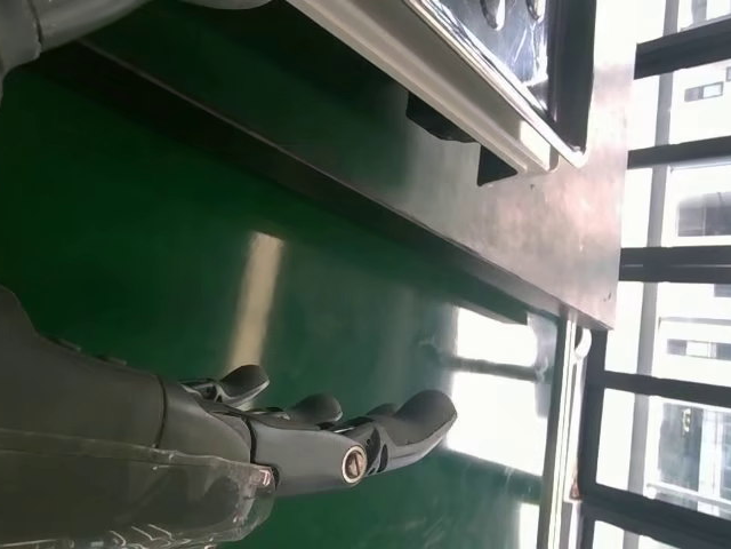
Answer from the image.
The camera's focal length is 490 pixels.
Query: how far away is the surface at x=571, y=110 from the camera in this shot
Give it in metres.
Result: 0.275m
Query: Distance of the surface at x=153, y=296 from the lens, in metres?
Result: 0.229m
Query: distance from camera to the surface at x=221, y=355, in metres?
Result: 0.259m
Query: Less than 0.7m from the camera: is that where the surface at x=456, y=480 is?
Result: Yes
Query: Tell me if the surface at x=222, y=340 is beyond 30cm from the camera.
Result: No
